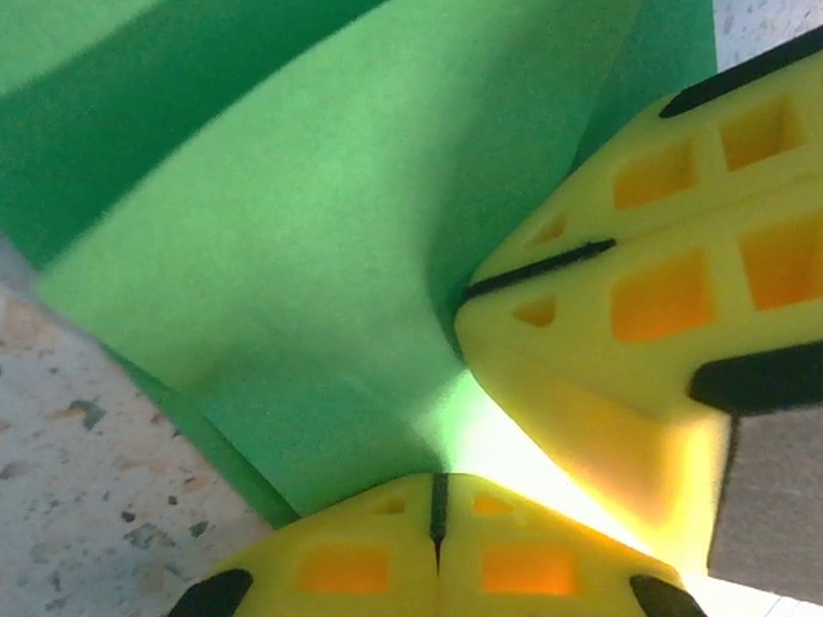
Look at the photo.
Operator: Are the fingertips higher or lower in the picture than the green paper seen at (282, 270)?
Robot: lower
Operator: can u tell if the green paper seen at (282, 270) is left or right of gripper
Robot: left
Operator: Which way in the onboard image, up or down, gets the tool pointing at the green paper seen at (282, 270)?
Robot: up
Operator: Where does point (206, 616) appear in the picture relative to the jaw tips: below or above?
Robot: below
